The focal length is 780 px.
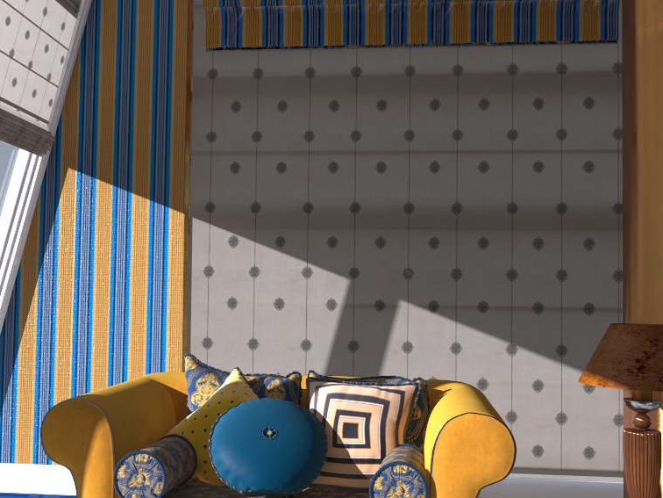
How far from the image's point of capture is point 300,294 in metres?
5.11

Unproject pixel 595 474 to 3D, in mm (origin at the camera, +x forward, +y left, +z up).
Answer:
(4981, -1678, -1436)

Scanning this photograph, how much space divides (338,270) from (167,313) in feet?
3.83

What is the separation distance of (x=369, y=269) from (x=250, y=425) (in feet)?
7.09

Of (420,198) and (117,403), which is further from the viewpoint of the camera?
(420,198)

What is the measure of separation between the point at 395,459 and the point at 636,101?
1837 millimetres

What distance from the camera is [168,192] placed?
5.19 metres

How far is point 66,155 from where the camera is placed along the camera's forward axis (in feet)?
17.2

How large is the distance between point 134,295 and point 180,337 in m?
0.42

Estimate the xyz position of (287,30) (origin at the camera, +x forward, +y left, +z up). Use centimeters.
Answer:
(515, 29, 144)

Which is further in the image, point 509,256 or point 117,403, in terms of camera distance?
point 509,256

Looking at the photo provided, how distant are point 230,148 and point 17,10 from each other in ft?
5.00

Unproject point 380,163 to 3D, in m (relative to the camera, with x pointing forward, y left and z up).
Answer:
(5.12, -0.32, 0.56)

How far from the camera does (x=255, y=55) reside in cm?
523

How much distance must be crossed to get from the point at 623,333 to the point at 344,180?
2.63 metres

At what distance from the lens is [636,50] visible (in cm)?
340

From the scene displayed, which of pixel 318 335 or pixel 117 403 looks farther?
pixel 318 335

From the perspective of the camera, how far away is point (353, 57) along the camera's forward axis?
5178 mm

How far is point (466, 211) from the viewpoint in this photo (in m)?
5.06

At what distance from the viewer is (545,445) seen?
16.2 feet

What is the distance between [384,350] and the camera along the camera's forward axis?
5047 mm
